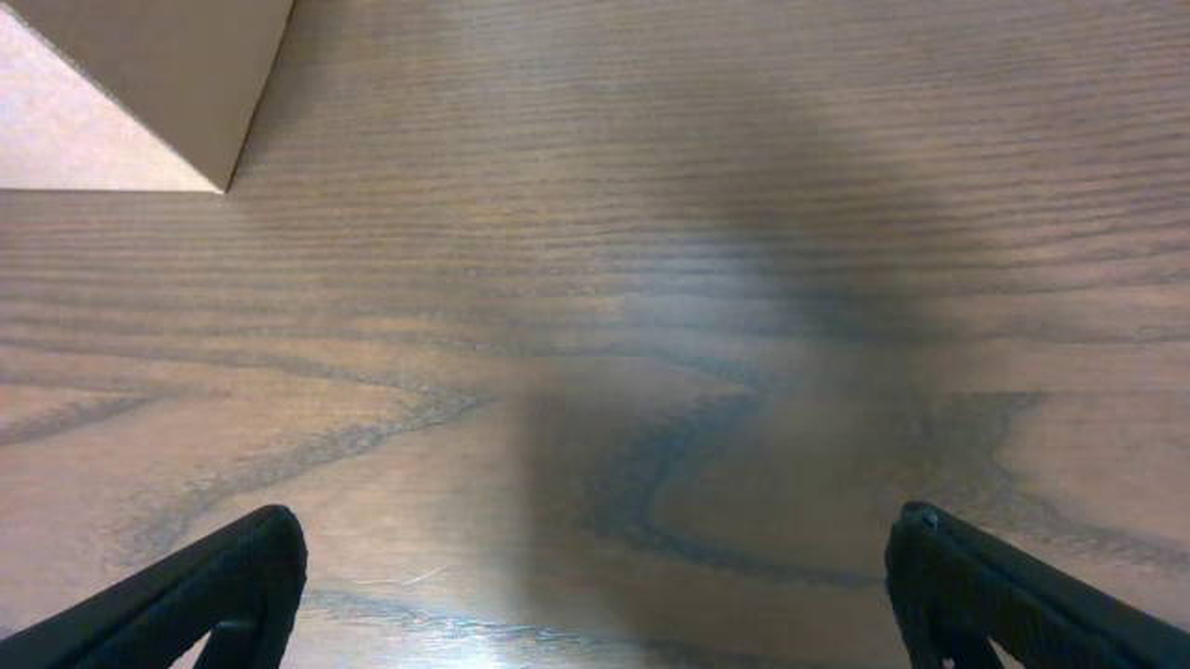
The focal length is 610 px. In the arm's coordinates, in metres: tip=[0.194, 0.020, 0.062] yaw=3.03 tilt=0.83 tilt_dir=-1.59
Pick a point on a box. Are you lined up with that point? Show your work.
Box: at (134, 75)
Spot straight below the gripper: (619, 567)
Offset right in the image ~ -0.144 m
Offset up in the image ~ 0.140 m
Image right, in the arm's axes = (cos(yaw), sin(yaw)) = (cos(3.03), sin(3.03)) = (-0.994, 0.111)
Image up, in the arm's axes = (-sin(yaw), cos(yaw)) = (-0.111, -0.994)
Move = offset right * image right + offset up * image up = -0.144 * (-0.994, 0.111) + 0.140 * (-0.111, -0.994) = (0.128, -0.155) m
Goal = tip + move = (0.194, 0.020) + (0.128, -0.155) = (0.322, -0.135) m
Distance to move = sqrt(0.128**2 + (-0.155)**2) = 0.201 m
Lined up (within 0.02 m)? 0.201 >= 0.02, so no
